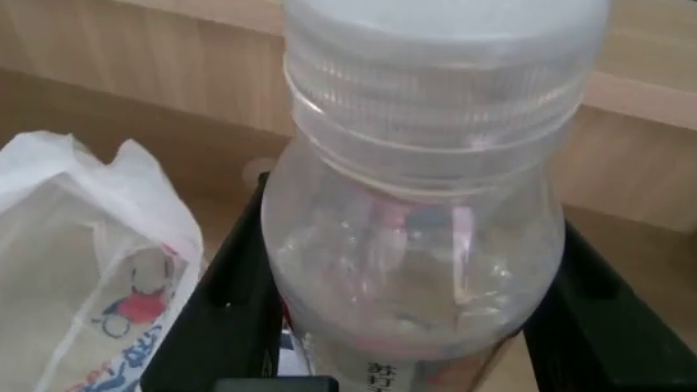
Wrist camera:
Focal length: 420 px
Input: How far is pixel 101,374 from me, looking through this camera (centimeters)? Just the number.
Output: 35.3
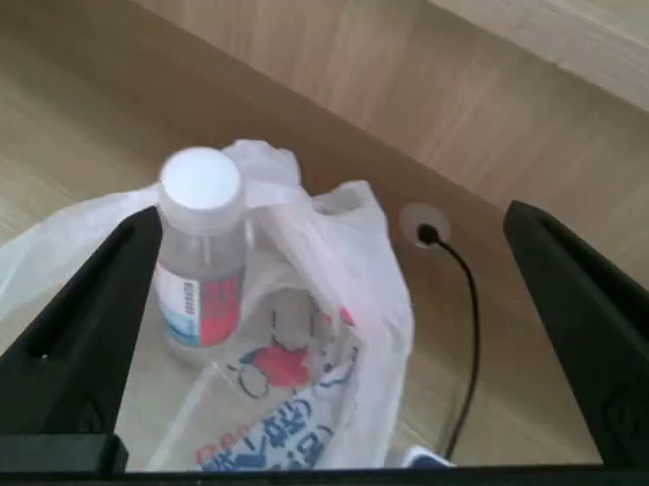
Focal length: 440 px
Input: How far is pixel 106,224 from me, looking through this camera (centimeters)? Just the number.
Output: 25.6
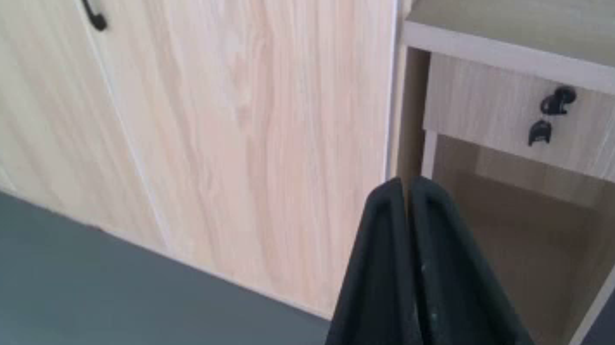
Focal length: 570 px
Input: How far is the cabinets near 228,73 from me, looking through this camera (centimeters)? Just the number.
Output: 70.7
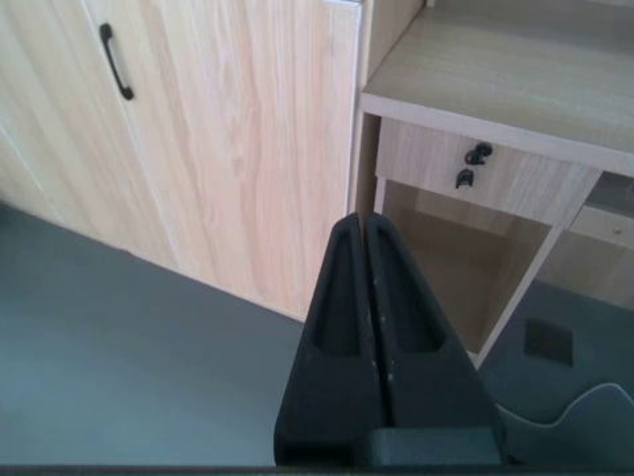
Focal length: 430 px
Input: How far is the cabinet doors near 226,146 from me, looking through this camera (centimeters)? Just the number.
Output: 71.0
